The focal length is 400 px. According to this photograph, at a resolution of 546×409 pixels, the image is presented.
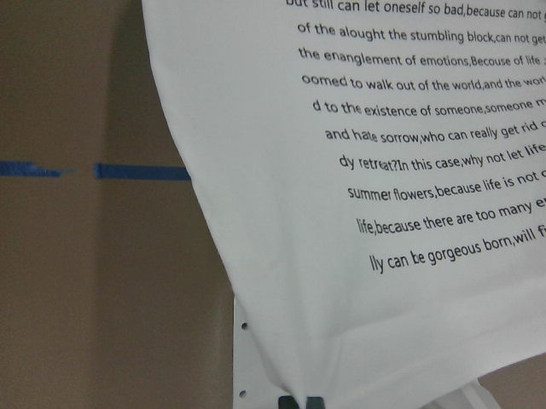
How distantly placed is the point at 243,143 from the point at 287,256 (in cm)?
7.0

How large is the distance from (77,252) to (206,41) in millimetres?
164

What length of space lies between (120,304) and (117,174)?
9.2 cm

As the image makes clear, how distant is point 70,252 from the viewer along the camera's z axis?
26.9cm

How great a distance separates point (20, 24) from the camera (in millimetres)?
253

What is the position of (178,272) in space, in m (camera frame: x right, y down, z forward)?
(-0.069, 0.048, 0.289)

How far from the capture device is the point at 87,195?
0.270m

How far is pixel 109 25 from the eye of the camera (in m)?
0.266

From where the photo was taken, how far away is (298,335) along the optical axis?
206 millimetres

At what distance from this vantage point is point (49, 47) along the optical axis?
258mm

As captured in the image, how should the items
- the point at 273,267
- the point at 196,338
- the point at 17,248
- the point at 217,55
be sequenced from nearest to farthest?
the point at 273,267 → the point at 217,55 → the point at 17,248 → the point at 196,338

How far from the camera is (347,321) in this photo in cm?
22.5

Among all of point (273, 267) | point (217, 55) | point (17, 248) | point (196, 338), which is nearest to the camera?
point (273, 267)

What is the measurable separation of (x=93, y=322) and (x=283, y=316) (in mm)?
149

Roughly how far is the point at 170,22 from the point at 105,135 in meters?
0.089

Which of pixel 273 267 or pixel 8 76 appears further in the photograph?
pixel 8 76

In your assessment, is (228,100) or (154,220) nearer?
(228,100)

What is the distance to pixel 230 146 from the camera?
229 millimetres

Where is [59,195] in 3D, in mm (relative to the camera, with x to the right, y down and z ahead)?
(-143, -8, 265)

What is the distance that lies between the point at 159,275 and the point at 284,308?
11.7cm

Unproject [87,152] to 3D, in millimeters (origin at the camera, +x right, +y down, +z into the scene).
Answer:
(-126, -37, 268)

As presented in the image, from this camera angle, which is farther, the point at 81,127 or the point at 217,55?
the point at 81,127

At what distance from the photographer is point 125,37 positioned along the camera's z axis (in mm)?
270
